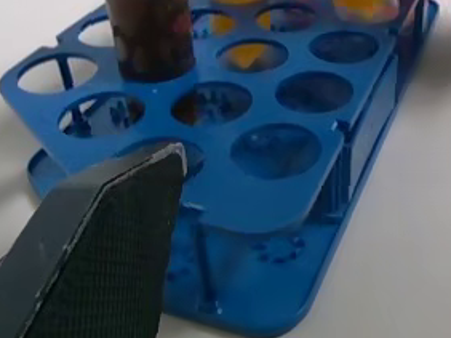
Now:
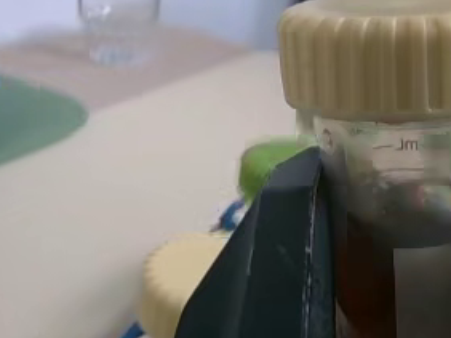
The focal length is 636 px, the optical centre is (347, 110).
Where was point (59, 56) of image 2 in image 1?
out of view
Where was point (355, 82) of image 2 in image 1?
moved
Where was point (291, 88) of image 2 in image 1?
moved
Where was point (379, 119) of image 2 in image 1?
moved
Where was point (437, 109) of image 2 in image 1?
moved
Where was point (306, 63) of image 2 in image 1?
moved
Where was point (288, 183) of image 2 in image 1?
on the gripper
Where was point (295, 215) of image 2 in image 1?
on the gripper
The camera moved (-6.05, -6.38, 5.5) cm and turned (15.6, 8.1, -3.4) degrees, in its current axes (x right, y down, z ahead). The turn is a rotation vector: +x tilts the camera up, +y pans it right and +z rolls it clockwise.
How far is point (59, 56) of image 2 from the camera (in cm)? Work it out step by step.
In image 1: out of view, so can't triangulate
Depth ≈ 64.2 cm
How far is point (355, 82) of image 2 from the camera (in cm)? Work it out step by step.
In image 1: it moved, so can't triangulate
Depth ≈ 7.5 cm
